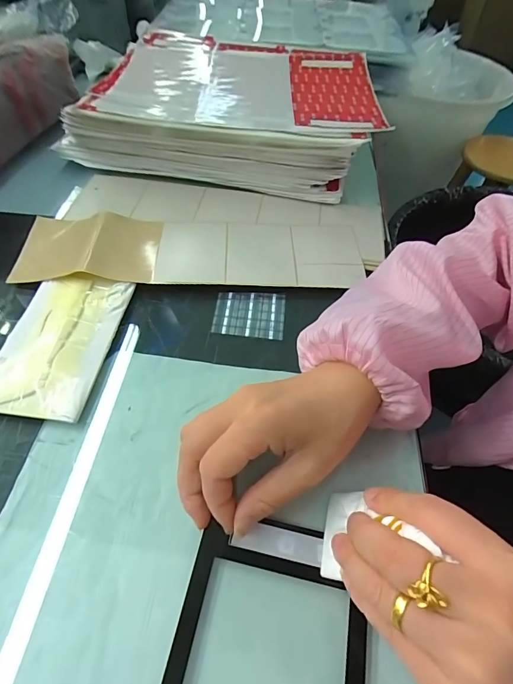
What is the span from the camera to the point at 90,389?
0.291 metres

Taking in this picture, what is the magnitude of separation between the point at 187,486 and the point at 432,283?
234mm

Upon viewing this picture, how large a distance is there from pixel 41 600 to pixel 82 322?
198mm

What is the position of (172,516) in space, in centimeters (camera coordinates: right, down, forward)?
(-5.4, 11.2, 24.5)

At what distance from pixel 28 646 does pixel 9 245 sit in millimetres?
398

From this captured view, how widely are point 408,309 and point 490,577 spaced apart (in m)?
0.159

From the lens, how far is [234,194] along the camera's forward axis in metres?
0.447

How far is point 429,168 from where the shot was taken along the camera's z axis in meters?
1.417

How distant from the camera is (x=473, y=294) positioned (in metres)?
0.309

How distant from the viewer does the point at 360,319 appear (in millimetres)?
238

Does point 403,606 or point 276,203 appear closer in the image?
point 403,606

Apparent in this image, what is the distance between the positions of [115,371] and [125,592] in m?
0.154

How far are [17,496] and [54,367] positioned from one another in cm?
9.2

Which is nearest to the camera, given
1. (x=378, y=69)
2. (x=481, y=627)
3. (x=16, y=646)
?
(x=481, y=627)

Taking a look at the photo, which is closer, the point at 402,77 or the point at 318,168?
the point at 318,168

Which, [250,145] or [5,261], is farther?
[5,261]

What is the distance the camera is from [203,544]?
0.754ft

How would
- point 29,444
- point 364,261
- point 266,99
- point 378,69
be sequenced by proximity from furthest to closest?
point 378,69 > point 266,99 > point 364,261 > point 29,444

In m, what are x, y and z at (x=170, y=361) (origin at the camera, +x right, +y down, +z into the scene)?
(-0.071, 0.016, 0.318)

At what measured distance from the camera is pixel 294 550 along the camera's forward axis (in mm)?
230

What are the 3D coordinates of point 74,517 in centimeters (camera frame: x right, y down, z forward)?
(-11.5, 11.1, 24.2)

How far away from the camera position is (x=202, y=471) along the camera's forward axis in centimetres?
21.6

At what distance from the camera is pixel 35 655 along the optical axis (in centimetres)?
20.0
